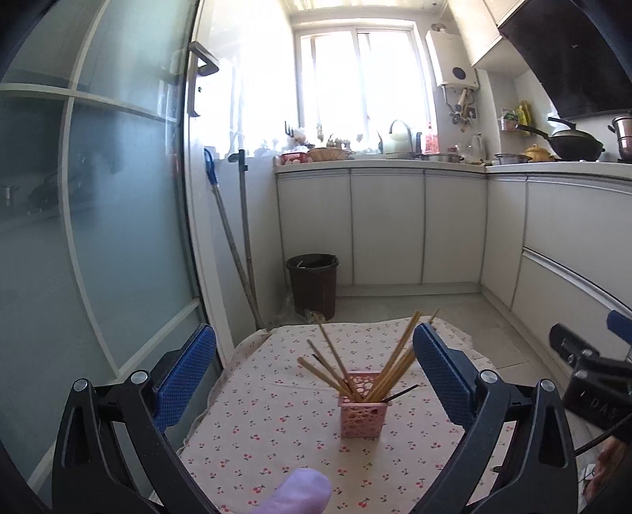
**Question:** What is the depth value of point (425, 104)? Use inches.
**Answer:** 60.7 inches

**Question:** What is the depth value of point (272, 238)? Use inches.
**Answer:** 48.9 inches

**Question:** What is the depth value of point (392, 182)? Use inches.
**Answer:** 46.9 inches

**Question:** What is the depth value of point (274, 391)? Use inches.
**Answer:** 17.5 inches

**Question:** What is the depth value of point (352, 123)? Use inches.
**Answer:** 67.5 inches

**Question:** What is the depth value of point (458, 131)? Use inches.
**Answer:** 57.8 inches

